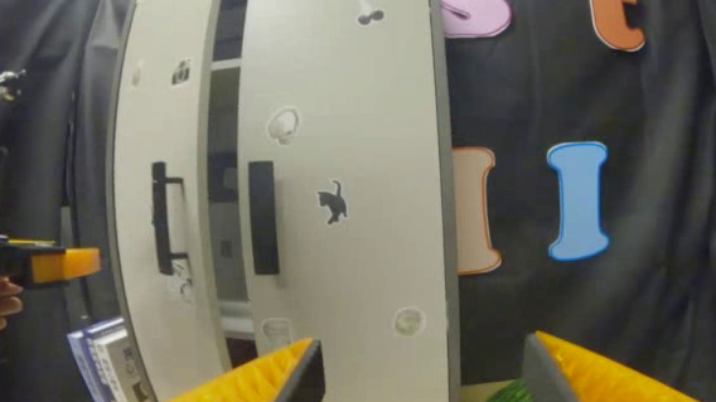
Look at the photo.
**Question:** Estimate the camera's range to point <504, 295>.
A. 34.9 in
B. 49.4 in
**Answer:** A

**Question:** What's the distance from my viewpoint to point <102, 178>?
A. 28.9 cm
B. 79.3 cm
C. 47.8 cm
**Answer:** B

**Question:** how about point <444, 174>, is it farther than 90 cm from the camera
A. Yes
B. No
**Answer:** B

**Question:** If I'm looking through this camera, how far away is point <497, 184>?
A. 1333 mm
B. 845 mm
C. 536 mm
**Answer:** B

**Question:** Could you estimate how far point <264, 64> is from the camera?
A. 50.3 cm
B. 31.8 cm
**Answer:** A

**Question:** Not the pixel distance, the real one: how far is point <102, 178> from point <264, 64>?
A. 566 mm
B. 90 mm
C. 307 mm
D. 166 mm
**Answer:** A

